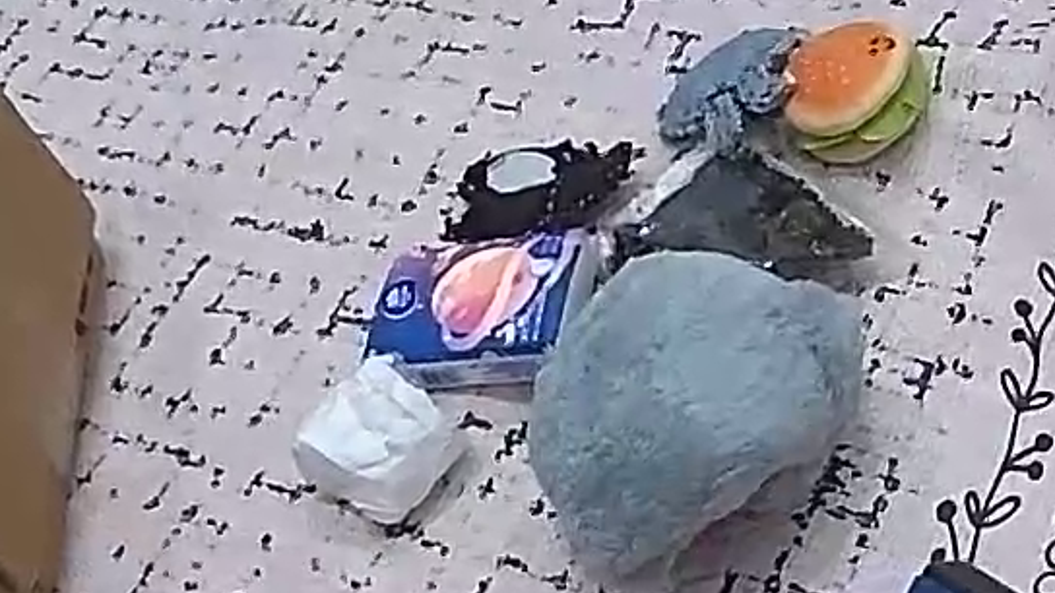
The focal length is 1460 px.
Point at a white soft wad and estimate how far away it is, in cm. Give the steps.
Position in the image: (384, 446)
Opposite edges: (322, 399), (435, 494)
Size in the image = sqrt((435 - 322)^2 + (494 - 399)^2) = 148 px
Physical size ≈ 4.6 cm
Distance from the camera = focal length * physical size / size in the image = 1460 * 4.6 / 148 = 45.4 cm
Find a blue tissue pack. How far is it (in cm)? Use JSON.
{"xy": [481, 305], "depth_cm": 47.1}
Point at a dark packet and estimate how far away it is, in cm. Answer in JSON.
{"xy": [749, 214], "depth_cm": 47.0}
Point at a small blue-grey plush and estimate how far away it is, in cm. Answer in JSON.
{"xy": [724, 82], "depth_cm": 50.3}
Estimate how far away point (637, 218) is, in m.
0.501
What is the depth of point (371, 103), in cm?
61.1
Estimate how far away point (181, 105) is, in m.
0.663
